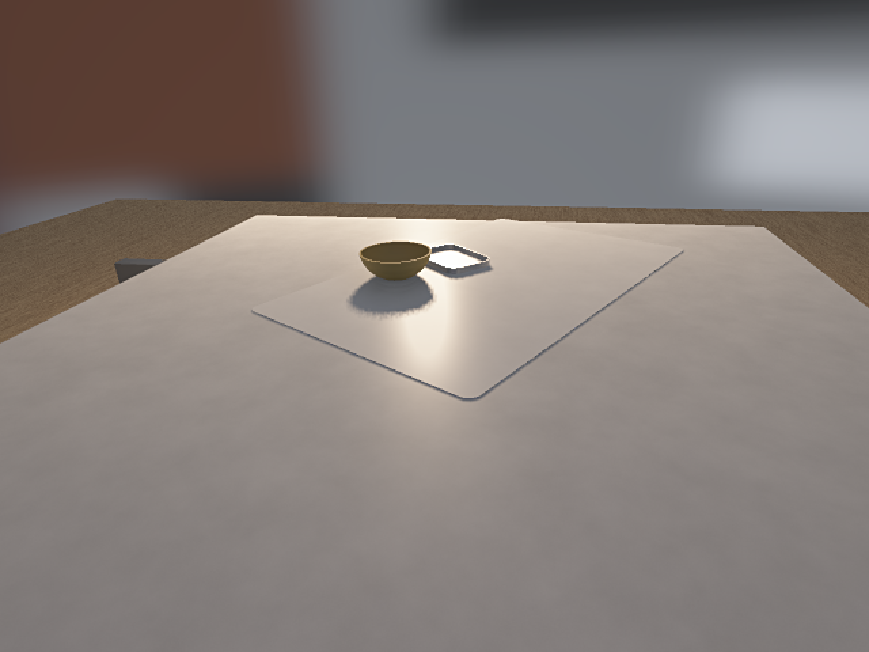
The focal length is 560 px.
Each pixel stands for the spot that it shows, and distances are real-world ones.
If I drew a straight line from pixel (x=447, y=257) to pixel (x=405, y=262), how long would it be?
15 cm
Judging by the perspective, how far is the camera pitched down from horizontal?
25°
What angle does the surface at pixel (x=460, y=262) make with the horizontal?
3°
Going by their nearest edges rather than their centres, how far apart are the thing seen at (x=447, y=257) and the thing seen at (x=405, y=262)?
2 cm
